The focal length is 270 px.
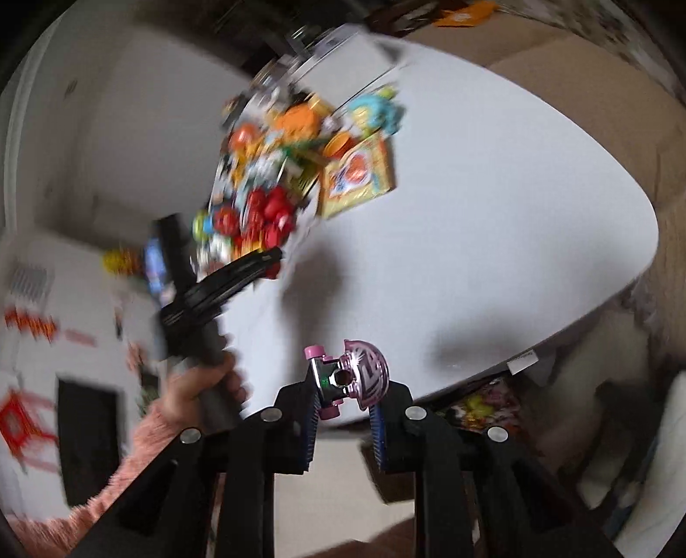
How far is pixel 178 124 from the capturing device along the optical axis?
2.423 meters

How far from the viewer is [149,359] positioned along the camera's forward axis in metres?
2.108

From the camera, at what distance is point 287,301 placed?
36.3cm

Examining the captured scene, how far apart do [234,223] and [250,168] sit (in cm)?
11.1

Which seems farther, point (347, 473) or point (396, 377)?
point (347, 473)

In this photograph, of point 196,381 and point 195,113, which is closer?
point 196,381

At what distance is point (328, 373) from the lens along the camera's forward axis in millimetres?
94

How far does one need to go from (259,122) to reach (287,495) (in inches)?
71.69

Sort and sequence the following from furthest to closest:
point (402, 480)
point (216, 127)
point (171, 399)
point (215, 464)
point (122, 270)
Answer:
point (216, 127), point (122, 270), point (402, 480), point (171, 399), point (215, 464)

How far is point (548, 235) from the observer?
6.70 inches

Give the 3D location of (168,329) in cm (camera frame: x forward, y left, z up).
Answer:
(16.5, 12.9, -3.4)

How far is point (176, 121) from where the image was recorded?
93.66 inches

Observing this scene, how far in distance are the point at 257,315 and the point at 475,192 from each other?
350mm

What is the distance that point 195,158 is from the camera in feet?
9.489

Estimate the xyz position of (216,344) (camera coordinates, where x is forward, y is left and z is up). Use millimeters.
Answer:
(212, 111, -56)

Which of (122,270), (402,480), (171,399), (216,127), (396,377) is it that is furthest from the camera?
(216,127)

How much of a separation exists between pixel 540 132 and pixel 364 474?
1.290 meters

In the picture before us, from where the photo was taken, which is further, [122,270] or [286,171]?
[122,270]

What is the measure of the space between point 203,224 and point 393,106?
1.370 feet

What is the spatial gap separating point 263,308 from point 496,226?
13.28 inches

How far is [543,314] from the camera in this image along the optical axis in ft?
0.522

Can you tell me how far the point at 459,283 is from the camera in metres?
0.214

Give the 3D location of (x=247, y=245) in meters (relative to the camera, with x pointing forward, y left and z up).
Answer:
(0.440, 0.163, 0.059)
